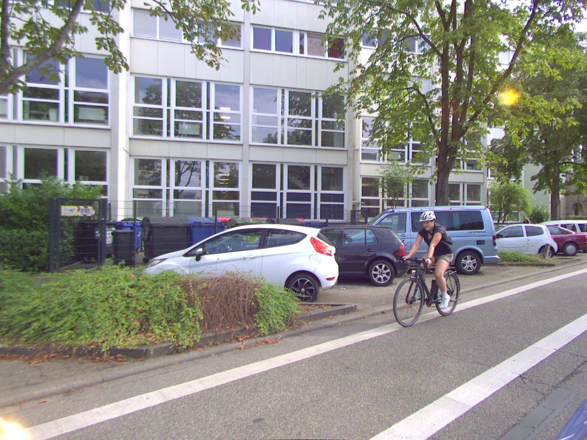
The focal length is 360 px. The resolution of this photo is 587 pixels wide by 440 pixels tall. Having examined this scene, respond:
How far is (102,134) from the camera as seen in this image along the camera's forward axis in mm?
15291

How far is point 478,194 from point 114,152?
24986 mm

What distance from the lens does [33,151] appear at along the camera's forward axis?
56.2 feet

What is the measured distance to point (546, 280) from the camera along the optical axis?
9033 mm

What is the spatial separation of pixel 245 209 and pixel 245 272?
11589mm

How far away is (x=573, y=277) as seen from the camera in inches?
375

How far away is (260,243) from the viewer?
266 inches

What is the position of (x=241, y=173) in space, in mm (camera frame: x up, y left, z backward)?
(2233, 2553, -18129)

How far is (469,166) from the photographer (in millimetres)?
27674

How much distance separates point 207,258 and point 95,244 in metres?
5.07

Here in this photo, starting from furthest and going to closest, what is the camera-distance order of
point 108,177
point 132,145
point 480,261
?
1. point 132,145
2. point 108,177
3. point 480,261

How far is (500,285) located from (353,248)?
3.59 meters

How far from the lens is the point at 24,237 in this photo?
916 cm

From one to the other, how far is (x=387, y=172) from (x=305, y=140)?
5.32 metres

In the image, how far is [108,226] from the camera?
39.8 feet

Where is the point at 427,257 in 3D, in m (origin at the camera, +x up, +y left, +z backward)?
(-0.57, -2.12, -5.68)

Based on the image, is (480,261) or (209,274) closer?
(209,274)

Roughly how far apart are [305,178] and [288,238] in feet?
50.8

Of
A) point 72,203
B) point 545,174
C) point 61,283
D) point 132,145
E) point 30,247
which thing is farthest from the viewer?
point 545,174

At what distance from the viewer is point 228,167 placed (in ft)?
65.6

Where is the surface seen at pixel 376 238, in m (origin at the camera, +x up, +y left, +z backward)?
(-0.43, -2.04, -8.81)

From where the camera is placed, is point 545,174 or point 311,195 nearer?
point 311,195

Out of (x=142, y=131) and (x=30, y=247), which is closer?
(x=30, y=247)
